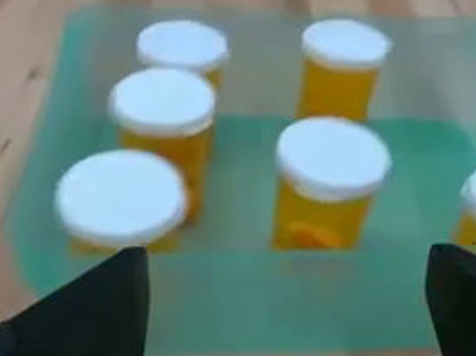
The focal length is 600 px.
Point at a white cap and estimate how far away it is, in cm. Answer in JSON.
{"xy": [332, 154], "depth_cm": 25.0}
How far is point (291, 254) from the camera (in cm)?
20.8
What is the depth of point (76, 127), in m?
0.312
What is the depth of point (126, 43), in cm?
34.3
